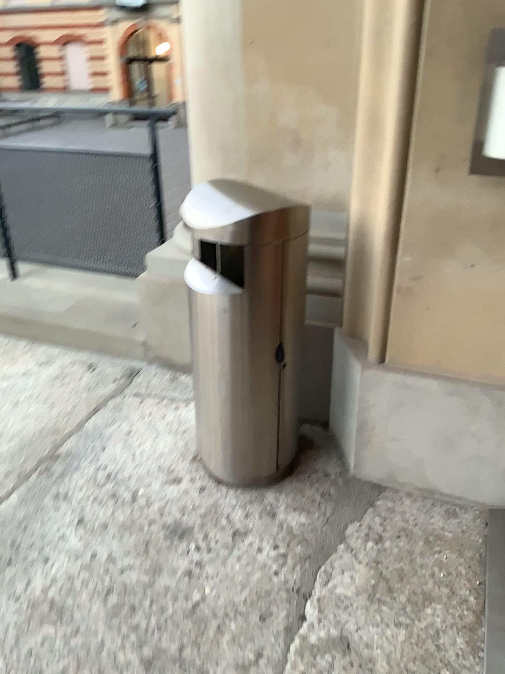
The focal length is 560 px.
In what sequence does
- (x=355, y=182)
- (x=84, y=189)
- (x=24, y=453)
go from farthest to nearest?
(x=84, y=189)
(x=24, y=453)
(x=355, y=182)

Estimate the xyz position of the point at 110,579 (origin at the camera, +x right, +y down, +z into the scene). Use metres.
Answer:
(-0.43, 0.76, 1.71)

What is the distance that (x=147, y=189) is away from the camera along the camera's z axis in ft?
9.53

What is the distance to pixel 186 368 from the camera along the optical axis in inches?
108

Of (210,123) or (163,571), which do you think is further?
(210,123)

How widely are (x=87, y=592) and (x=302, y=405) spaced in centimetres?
105

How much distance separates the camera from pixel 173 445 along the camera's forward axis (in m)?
2.26

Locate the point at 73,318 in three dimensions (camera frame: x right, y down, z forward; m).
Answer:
(-0.96, -0.06, 3.00)

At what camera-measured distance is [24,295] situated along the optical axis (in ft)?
10.7

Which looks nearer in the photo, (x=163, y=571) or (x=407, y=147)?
(x=407, y=147)

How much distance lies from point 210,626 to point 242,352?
790 millimetres

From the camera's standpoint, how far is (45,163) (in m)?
3.10

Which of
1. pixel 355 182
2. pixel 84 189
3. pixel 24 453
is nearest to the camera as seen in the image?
pixel 355 182

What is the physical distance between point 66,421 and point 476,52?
6.61 ft

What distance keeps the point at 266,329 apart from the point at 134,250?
1.60 metres

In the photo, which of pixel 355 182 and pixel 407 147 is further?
pixel 355 182

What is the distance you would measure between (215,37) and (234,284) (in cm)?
107

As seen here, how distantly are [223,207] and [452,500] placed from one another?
129 centimetres

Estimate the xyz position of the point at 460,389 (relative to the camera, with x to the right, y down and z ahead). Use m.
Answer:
(0.66, 0.19, 1.77)

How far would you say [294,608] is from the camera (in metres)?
1.61

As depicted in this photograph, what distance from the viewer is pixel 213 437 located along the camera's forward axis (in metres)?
1.99

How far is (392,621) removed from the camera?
157cm

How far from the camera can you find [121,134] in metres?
2.86
